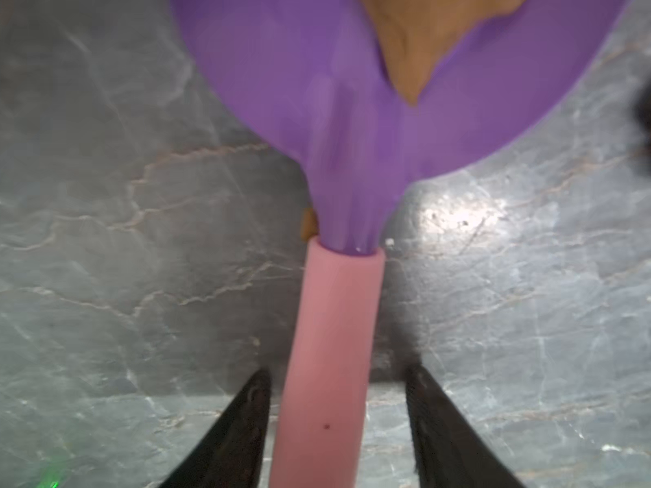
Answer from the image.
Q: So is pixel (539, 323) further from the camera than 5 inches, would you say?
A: no
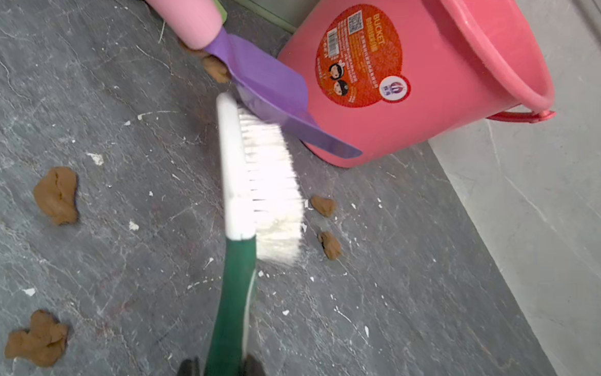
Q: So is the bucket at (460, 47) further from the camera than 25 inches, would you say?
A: no
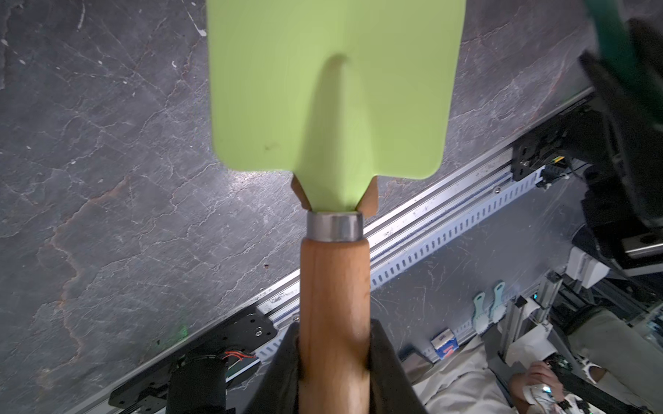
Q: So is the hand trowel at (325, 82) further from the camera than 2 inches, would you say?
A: yes
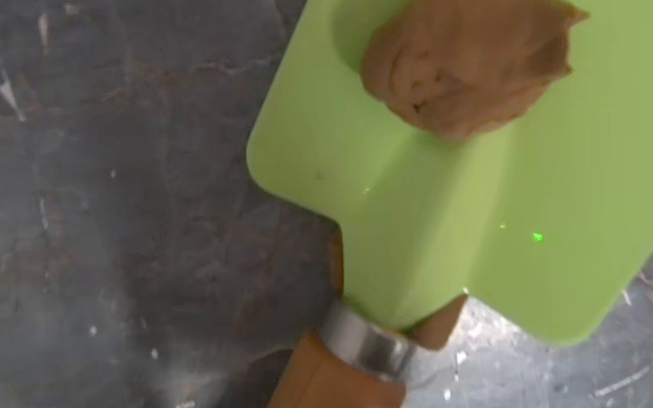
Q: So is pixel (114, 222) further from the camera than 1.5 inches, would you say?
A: yes
